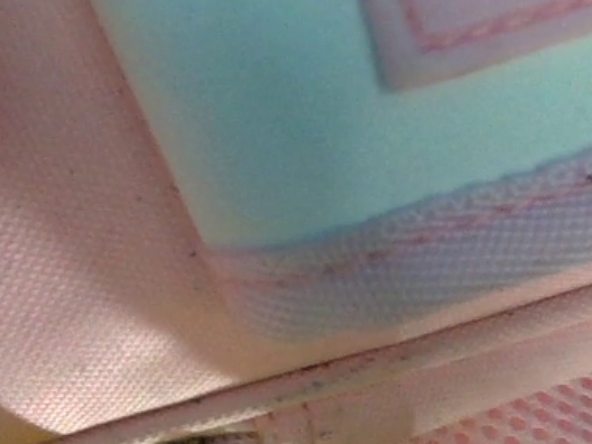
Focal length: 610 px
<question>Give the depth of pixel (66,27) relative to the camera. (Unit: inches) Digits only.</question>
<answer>2.5</answer>
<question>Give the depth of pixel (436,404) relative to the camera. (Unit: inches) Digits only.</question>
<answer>3.3</answer>
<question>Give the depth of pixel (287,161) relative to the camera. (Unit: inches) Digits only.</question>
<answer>2.5</answer>
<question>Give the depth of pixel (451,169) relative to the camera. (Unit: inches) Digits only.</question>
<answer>2.7</answer>
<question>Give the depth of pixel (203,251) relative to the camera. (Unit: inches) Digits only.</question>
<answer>2.8</answer>
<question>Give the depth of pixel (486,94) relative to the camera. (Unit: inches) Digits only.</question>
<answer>2.6</answer>
